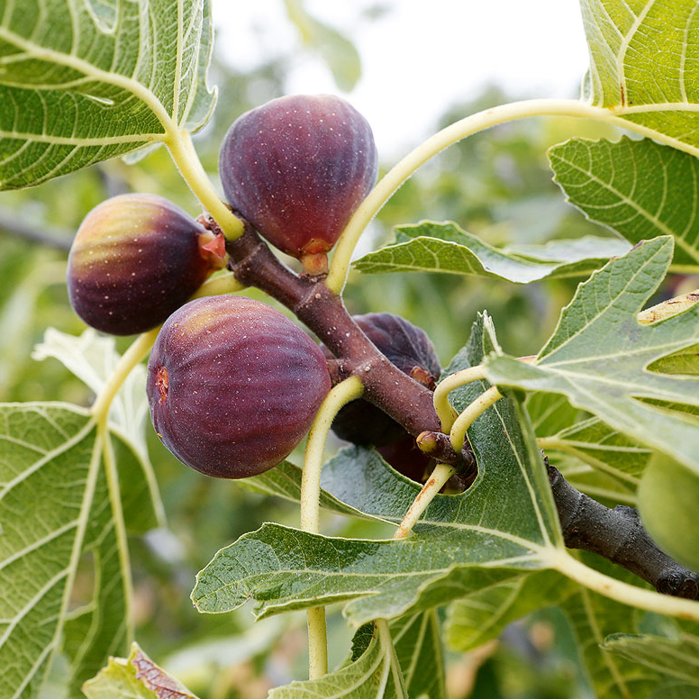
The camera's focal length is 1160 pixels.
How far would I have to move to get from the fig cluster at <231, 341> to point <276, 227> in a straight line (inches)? approx. 1.5 inches
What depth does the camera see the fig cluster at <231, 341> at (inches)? approx. 10.4 inches
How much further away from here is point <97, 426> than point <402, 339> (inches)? approx. 1.9 inches
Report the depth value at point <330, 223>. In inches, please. approx. 11.3 inches
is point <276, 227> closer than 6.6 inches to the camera no
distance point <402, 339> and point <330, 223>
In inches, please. approx. 1.6 inches
